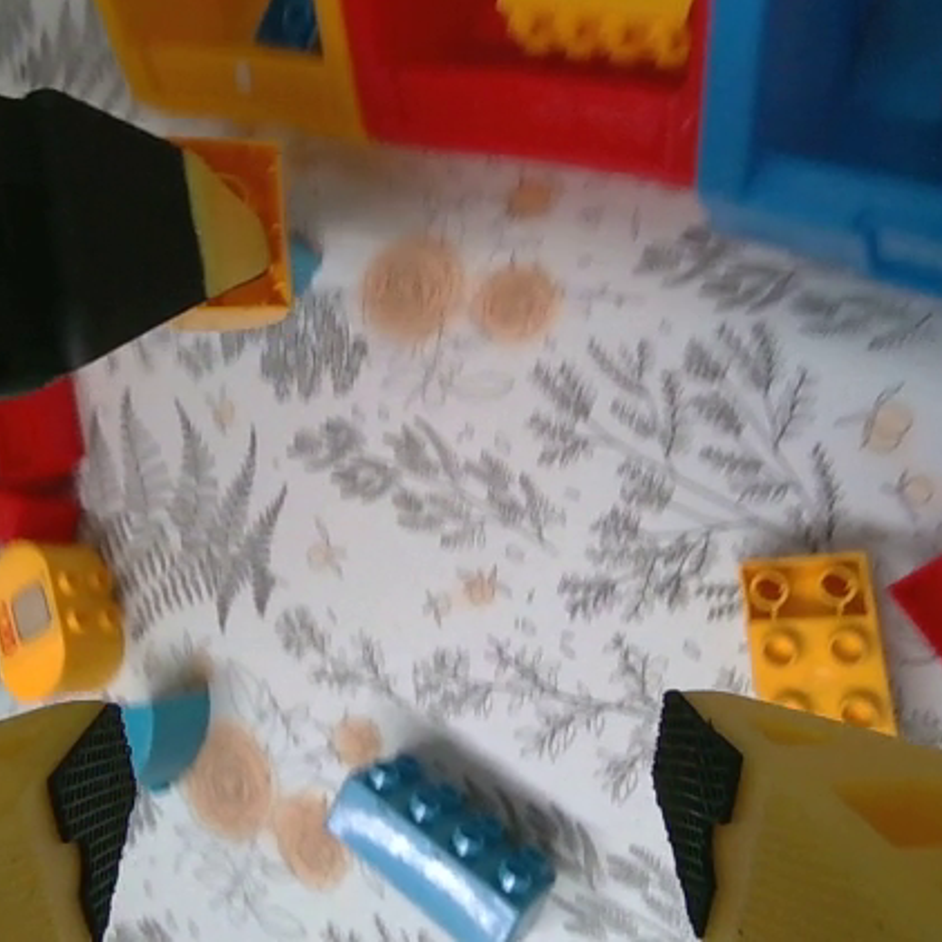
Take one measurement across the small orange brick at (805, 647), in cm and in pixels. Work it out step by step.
Physical size ≈ 3.2 cm
Opposite edges: (750, 655), (881, 638)
Size in pixels = √((881 − 750)² + (655 − 638)²) = 132 px
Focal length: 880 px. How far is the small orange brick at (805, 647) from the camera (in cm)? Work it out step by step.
Depth = focal length × physical size ÷ size in pixels = 880 × 3.2 ÷ 132 = 21.3 cm
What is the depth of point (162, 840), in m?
0.333
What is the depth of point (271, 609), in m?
0.327
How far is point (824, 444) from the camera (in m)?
0.249
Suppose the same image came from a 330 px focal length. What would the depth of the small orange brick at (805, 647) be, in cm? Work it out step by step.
Depth = focal length × physical size ÷ size in pixels = 330 × 3.2 ÷ 132 = 8.0 cm
